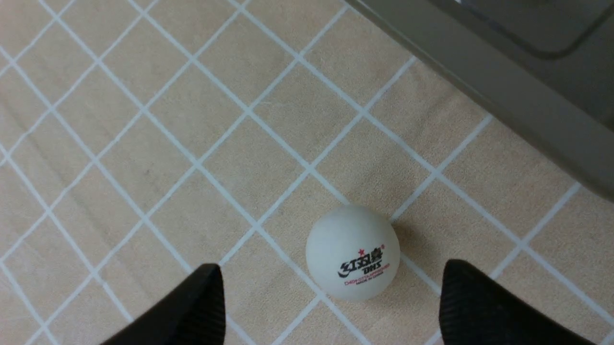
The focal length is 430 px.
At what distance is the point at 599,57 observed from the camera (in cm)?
20.0

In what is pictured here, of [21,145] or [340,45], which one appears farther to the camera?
[21,145]

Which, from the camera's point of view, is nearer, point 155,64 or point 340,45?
point 340,45

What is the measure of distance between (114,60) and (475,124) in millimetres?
206

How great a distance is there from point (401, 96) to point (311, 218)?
2.98 inches

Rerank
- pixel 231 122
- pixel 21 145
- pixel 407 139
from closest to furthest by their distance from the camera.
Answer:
1. pixel 407 139
2. pixel 231 122
3. pixel 21 145

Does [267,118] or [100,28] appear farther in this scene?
[100,28]

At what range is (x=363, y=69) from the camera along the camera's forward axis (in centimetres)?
22.6

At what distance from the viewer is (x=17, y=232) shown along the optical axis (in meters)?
0.248

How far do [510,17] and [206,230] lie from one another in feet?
0.604

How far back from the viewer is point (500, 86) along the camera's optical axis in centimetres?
16.6

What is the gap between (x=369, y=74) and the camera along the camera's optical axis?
0.736 ft

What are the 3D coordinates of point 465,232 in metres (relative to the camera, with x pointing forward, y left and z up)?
(0.198, -0.068, -0.024)

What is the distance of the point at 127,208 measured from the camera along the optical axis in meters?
0.236

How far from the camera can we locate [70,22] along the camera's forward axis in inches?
10.69

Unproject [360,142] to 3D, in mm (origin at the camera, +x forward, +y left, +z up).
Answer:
(217, -22, 19)

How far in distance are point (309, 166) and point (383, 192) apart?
1.56 inches

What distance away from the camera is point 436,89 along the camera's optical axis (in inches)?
8.49

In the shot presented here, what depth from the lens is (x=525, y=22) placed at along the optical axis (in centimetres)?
21.1

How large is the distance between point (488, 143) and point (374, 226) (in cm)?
7.6

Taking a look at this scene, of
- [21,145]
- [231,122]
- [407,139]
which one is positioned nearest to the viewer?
[407,139]

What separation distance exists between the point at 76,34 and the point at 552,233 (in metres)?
0.285

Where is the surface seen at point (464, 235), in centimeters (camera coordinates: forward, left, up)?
(19.8, -6.7, -2.5)
